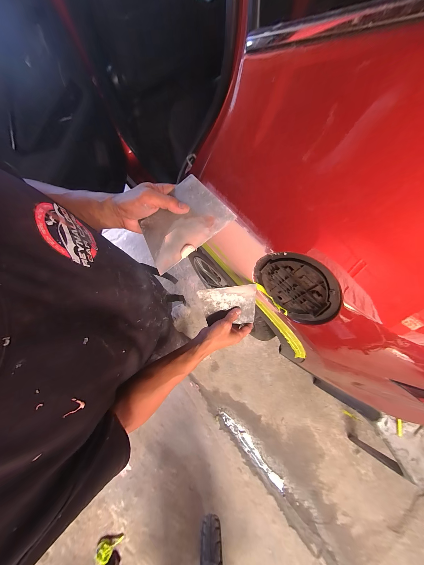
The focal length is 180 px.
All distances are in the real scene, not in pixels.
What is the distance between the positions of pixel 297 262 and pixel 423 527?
6.278 ft

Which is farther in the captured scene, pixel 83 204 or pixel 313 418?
pixel 313 418

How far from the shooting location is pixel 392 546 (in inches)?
40.17

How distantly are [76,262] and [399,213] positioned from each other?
1157 millimetres

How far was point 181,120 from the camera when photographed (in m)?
1.25

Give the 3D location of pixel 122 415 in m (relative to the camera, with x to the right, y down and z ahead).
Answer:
(-0.159, 0.237, 0.323)

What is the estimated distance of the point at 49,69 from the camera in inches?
22.56

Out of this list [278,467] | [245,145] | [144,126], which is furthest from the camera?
[144,126]

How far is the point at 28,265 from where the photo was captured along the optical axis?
168 millimetres

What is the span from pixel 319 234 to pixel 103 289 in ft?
2.75

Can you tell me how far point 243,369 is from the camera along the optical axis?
125.7cm

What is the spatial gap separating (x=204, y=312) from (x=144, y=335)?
6.02 inches

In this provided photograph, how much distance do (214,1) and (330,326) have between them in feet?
5.51

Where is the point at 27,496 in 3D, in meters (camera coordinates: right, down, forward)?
(-0.144, 0.167, 0.141)

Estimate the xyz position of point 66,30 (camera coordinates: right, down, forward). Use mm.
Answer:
(-515, -893, 640)

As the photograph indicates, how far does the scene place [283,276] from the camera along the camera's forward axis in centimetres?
37.8

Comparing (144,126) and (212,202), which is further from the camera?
(144,126)

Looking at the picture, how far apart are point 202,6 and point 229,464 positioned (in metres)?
2.62

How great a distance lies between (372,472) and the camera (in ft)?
3.67

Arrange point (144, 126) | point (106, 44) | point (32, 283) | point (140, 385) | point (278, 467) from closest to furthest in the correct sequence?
point (32, 283) < point (140, 385) < point (106, 44) < point (278, 467) < point (144, 126)

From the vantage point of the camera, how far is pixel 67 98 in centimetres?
66.6

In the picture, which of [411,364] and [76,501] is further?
[411,364]

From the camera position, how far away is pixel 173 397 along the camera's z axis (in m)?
1.18
